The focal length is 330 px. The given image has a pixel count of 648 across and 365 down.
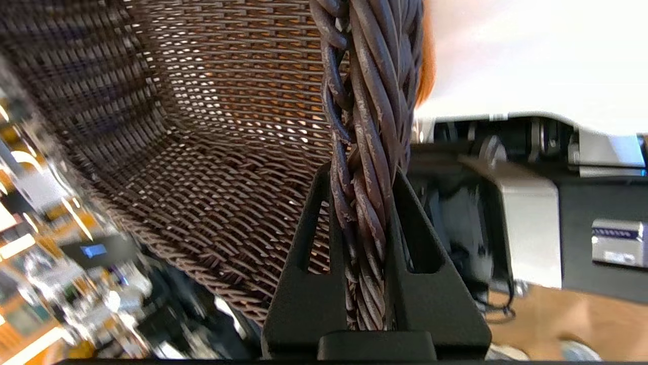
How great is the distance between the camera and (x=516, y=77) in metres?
0.30

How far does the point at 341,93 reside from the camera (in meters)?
0.10

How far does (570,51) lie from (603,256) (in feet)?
0.66

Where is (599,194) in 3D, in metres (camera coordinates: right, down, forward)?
(0.283, 0.001, 0.288)

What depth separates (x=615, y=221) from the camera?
289 millimetres

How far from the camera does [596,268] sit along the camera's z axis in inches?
12.39

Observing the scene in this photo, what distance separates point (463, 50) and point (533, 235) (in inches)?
8.33

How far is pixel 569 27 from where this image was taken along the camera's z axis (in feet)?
0.86

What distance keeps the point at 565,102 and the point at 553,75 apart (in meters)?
0.03

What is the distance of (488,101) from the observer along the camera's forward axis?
12.61 inches

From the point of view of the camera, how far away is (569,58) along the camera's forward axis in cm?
27.1

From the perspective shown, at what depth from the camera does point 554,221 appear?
0.32m

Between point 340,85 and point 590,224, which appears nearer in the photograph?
point 340,85

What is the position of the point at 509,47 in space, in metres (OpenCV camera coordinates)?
(0.200, -0.136, 0.291)

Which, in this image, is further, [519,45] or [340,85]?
[519,45]

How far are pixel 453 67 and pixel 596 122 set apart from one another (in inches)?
5.35

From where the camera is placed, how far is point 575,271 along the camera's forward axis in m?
0.33

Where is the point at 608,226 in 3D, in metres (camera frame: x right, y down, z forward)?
(0.296, 0.031, 0.293)

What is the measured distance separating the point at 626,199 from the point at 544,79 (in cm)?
13.0

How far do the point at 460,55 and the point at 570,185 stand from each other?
16.6 centimetres
